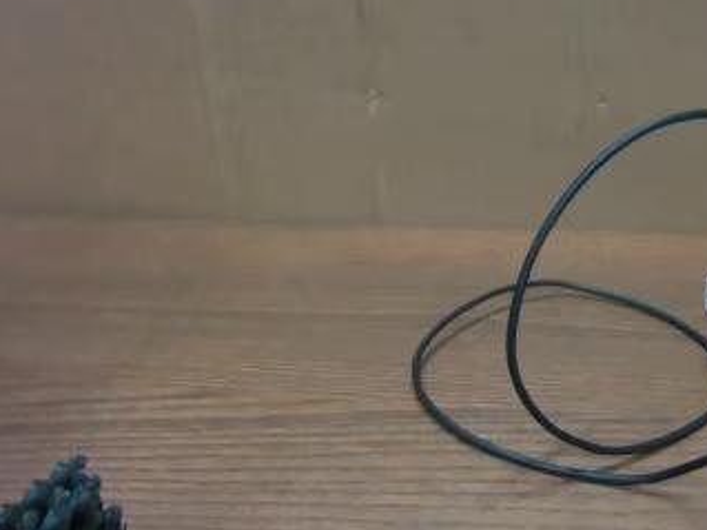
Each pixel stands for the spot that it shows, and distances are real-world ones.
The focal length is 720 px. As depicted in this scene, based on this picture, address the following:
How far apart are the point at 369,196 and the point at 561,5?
0.230 meters

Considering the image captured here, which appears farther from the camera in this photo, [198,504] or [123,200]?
[123,200]

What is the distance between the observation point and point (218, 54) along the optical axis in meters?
0.626

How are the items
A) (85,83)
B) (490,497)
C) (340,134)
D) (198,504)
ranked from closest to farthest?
(490,497) < (198,504) < (340,134) < (85,83)

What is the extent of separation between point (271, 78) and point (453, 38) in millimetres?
159

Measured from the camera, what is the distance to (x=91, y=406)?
45.2cm

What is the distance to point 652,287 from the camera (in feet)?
1.629

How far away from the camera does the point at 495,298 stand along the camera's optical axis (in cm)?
50.7

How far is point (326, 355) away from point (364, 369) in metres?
0.030

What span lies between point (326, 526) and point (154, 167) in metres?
0.447

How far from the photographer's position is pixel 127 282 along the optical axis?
59.6 cm

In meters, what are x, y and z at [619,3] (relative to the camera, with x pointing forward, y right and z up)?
(0.508, 0.198, 0.196)

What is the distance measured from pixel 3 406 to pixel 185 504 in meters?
0.160

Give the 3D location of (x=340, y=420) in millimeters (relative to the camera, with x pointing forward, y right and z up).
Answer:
(408, -5, -86)

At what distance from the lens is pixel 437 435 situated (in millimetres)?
385

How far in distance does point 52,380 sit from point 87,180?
0.957 ft

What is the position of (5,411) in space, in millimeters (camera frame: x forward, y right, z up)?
(460, -198, -85)

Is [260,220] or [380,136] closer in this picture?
[380,136]

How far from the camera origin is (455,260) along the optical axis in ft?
1.868

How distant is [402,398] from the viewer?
41.9 centimetres

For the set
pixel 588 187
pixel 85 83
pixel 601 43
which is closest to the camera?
pixel 601 43

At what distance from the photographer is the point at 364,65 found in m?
0.591

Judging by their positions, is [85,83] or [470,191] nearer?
[470,191]
